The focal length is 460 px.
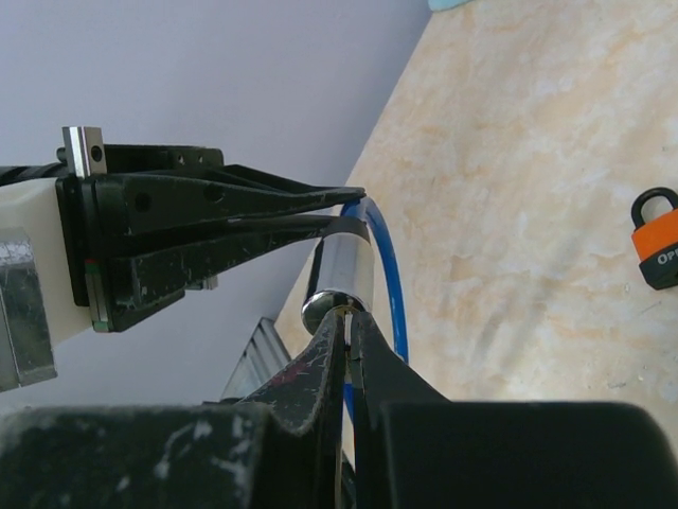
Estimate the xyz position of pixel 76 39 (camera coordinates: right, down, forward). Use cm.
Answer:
(-32.5, -26.7, 58.5)

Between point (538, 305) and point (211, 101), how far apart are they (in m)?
0.526

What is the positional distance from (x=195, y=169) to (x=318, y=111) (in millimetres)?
533

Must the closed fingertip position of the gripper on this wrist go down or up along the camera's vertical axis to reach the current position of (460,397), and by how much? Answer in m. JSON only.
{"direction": "down", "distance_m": 0.106}

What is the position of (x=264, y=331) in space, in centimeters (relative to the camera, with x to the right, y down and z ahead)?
(-12.6, 13.1, 78.7)

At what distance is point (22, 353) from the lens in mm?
129

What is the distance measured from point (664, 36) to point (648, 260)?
20.4 centimetres

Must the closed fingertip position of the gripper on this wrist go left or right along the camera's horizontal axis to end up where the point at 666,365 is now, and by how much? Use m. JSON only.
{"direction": "right", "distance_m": 0.203}

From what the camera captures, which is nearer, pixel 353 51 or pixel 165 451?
pixel 165 451

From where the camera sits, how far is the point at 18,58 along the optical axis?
22.45 inches

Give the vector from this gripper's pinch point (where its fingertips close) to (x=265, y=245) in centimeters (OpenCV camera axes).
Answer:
(-3.9, -2.6, 6.9)

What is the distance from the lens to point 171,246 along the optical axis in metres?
0.189

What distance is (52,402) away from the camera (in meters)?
0.726

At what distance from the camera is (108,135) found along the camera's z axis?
63.2cm

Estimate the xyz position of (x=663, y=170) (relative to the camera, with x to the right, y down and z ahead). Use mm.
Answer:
(237, -62, 319)

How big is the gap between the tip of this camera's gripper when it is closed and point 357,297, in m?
0.012

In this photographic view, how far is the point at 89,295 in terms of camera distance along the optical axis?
18.1 cm

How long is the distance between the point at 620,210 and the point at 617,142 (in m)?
0.063

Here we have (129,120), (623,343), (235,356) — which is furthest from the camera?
(235,356)

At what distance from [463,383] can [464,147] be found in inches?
10.46

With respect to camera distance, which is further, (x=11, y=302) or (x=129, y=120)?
(x=129, y=120)

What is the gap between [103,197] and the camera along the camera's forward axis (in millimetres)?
169

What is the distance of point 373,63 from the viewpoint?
734 millimetres

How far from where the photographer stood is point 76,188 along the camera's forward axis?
0.175 m

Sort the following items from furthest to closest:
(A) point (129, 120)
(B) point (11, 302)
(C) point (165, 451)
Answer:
(A) point (129, 120) → (B) point (11, 302) → (C) point (165, 451)

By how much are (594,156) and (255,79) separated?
1.594ft

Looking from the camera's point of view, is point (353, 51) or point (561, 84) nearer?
point (561, 84)
